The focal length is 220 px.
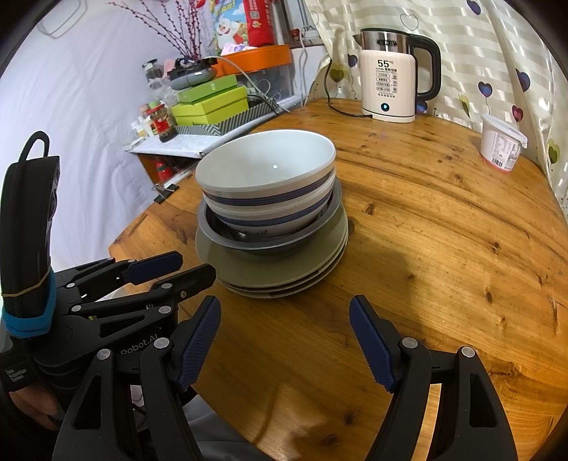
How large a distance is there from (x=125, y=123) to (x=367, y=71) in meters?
1.059

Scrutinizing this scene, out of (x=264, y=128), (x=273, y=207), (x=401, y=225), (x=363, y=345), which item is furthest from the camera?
(x=264, y=128)

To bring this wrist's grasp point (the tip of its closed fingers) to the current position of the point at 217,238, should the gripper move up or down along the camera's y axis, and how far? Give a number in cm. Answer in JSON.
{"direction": "up", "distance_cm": 3.8}

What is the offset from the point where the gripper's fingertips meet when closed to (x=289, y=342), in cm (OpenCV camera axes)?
(0.3, 4.5, 3.4)

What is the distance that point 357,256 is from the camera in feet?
0.669

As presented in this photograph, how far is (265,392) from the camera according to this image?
0.451 ft

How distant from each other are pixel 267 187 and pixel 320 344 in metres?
0.124

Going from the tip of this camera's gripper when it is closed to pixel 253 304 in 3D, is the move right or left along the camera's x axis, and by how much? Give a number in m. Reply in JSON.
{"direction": "left", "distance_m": 0.028}

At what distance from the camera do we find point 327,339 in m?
0.158

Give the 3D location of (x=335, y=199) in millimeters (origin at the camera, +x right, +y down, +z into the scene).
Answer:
(41, -33, 169)

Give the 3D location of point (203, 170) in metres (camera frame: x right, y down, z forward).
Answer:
(-0.066, -0.059, 0.165)

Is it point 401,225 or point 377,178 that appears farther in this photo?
point 377,178

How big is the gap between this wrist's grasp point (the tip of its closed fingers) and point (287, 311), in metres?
0.057

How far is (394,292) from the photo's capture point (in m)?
0.172

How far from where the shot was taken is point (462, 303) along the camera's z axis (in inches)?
5.72

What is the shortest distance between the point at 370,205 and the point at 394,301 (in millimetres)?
124

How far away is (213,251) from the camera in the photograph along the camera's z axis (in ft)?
0.638

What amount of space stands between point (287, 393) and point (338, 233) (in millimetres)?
139

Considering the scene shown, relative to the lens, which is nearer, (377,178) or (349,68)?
(377,178)

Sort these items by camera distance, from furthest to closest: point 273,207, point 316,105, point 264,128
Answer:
point 316,105, point 264,128, point 273,207

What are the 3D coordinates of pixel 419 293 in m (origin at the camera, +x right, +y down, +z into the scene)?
(0.121, 0.047, 0.164)

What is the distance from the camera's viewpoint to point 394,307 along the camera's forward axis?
16.2 centimetres

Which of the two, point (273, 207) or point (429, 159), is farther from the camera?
point (429, 159)

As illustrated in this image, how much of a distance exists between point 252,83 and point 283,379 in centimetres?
74.5

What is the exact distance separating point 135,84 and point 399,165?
3.870 ft

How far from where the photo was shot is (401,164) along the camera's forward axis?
0.962 feet

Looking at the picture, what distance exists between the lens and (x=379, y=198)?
9.91 inches
